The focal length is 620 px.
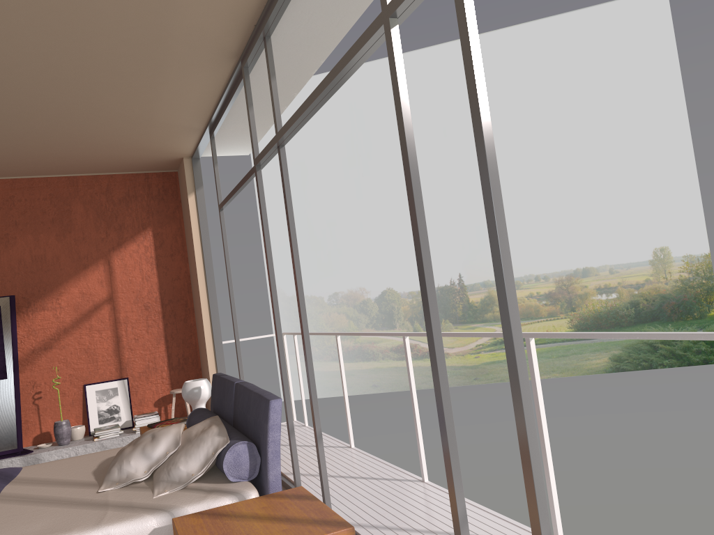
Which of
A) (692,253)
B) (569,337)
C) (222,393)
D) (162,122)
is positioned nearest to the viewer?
(569,337)

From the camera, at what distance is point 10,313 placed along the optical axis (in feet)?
20.4

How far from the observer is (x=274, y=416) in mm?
2912

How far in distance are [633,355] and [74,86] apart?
2057cm

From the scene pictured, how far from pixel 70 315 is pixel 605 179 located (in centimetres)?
1901

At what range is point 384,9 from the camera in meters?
2.32

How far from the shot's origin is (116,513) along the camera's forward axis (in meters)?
2.69

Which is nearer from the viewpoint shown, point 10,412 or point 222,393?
point 222,393

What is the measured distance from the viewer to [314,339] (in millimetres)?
24448

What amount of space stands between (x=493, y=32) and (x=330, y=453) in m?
20.6

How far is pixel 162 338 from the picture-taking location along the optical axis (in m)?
7.12

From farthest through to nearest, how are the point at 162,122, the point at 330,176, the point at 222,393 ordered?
the point at 330,176, the point at 162,122, the point at 222,393

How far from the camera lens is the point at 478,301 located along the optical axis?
22.6 metres

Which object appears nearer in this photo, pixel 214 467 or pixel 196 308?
pixel 214 467

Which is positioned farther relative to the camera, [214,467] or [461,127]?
[461,127]

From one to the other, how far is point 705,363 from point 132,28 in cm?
2152

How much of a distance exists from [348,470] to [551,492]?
6.78 ft

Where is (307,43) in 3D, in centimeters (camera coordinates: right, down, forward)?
(-35, -156, 430)

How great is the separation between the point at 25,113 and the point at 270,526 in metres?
4.11

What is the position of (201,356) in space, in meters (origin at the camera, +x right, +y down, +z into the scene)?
(-1.80, 1.03, 7.16)

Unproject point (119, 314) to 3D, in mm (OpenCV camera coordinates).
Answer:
(-2677, 531, 6973)

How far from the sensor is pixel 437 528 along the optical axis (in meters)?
3.32

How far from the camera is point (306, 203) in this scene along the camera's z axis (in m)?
24.6
